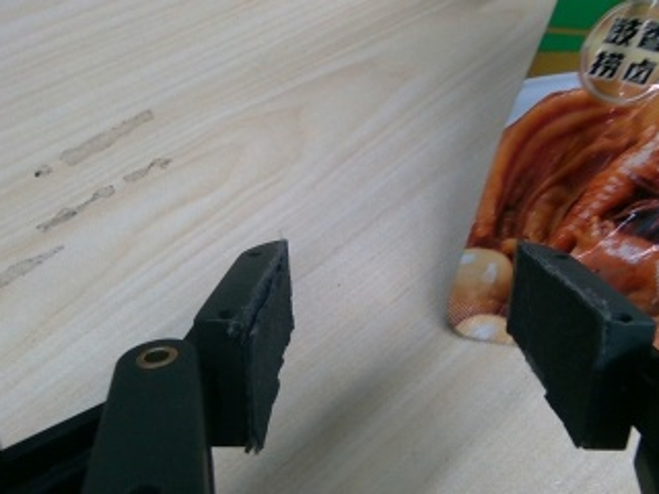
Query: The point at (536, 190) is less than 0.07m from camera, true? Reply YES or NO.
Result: NO
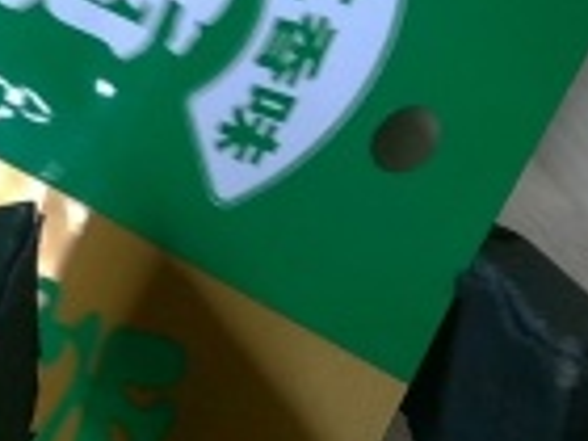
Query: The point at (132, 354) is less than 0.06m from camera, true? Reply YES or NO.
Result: NO
